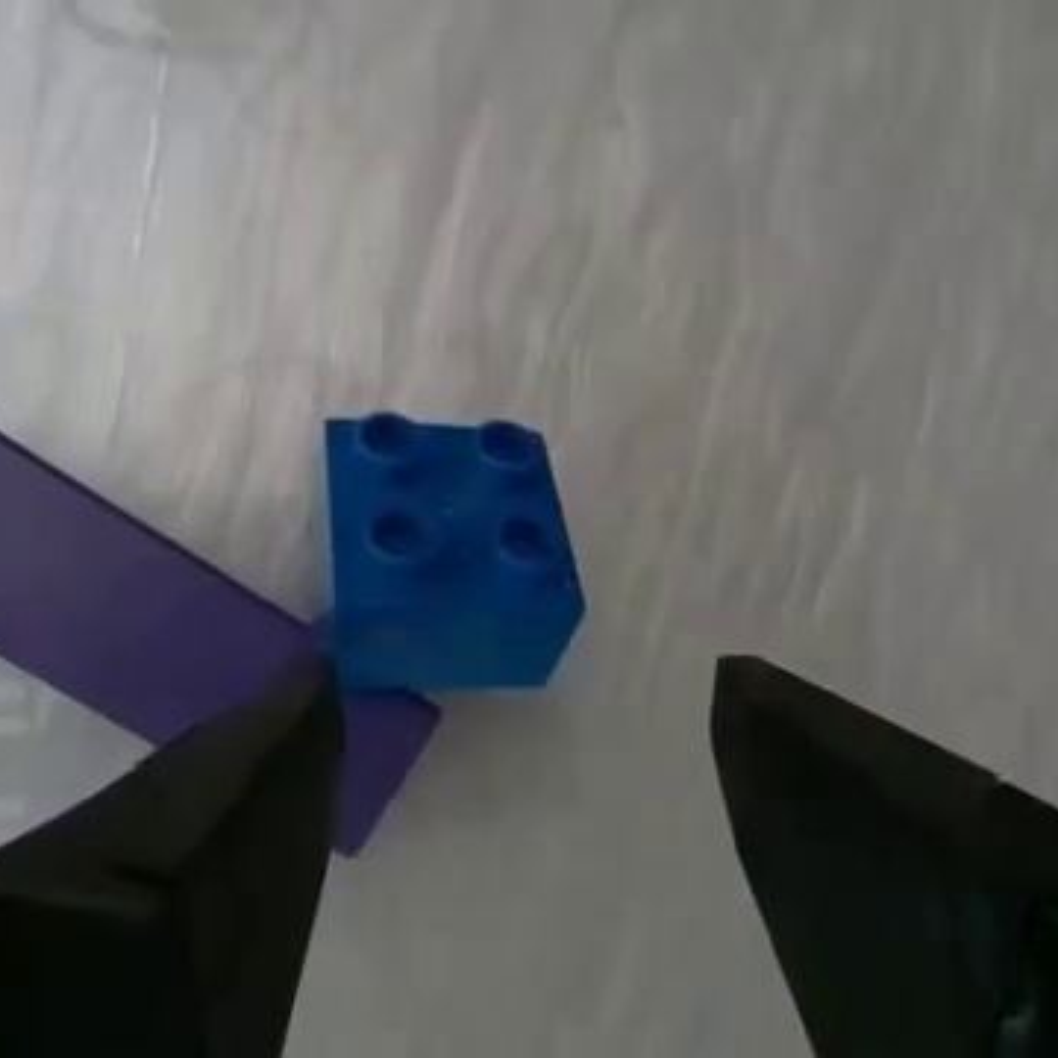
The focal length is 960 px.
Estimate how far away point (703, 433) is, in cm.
16.4
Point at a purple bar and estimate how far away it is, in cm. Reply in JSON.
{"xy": [127, 624], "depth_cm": 12.5}
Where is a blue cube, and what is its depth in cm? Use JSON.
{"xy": [451, 551], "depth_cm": 11.8}
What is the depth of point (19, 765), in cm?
13.8
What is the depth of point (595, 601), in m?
0.159
